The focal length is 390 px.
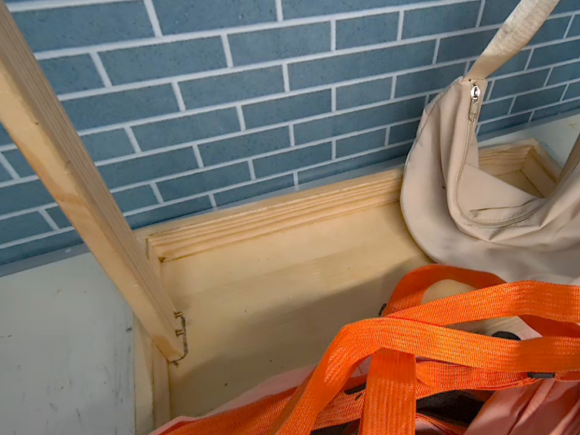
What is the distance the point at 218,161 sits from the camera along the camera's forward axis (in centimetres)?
54.3

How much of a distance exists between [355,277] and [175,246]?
0.21m

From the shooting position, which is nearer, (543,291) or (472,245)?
(543,291)

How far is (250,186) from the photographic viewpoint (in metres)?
0.59

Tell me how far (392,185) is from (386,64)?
15.1cm

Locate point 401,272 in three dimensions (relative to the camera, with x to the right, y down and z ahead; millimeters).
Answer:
(138, 65, 469)

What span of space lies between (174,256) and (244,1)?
270 mm

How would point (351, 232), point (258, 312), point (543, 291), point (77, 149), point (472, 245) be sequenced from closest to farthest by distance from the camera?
point (543, 291) < point (77, 149) < point (472, 245) < point (258, 312) < point (351, 232)

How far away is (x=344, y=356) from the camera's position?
28.7 centimetres

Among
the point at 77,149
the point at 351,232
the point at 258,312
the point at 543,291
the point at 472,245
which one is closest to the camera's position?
the point at 543,291

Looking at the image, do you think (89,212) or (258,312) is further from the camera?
(258,312)

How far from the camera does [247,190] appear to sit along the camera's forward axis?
1.939 ft

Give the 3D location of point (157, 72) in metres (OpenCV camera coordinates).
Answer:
(-0.128, -0.138, 0.447)

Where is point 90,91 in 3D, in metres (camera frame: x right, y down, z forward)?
(-0.186, -0.115, 0.442)

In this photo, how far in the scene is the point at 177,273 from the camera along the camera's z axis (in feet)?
1.63

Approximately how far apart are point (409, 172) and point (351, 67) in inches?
6.11

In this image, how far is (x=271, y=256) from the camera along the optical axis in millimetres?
501

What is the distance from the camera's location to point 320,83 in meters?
0.51

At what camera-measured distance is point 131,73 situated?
440 mm

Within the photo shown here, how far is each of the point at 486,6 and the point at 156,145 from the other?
0.45 meters

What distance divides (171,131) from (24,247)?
23.4 centimetres

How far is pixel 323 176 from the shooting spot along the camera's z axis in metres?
0.62
